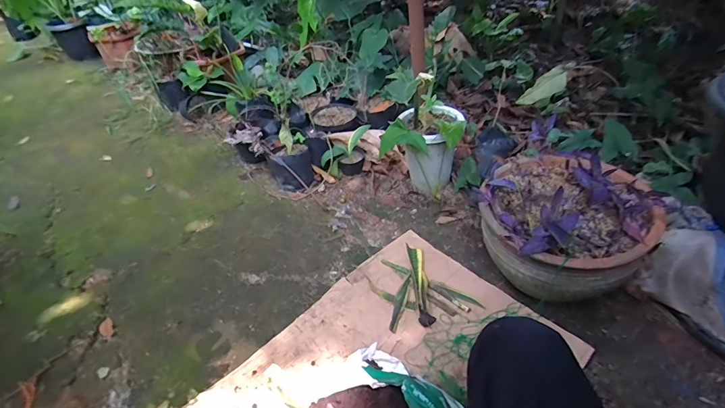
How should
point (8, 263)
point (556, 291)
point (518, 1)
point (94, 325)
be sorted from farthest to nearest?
point (518, 1)
point (8, 263)
point (94, 325)
point (556, 291)

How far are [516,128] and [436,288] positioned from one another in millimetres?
842

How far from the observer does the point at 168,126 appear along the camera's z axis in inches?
66.52

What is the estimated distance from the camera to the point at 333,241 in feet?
3.52

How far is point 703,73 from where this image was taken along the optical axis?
1.29 meters

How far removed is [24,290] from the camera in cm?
104.6

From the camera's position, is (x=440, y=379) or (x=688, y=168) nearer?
(x=440, y=379)

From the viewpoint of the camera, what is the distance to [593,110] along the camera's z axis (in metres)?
1.35

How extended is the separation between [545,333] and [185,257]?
38.62 inches

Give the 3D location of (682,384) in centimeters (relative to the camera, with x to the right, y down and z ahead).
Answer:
(59.5, 33.4, 70.4)

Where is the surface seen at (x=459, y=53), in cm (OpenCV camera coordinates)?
(42.0, -65.4, 164.5)

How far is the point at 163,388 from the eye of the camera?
810 mm

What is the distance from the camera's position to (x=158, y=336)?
0.91 meters

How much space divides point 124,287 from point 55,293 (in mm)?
192

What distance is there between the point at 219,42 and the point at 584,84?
1.56 m

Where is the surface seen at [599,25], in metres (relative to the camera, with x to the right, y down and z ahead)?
(1.045, -0.786, 1.670)

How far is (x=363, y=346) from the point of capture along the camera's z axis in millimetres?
824

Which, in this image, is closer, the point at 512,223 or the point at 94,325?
the point at 512,223

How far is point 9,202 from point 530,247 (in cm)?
171.2

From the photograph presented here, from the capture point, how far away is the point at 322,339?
848 mm

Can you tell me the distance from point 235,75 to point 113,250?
872 millimetres

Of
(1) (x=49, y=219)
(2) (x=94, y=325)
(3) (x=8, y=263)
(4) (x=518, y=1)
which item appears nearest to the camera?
(2) (x=94, y=325)
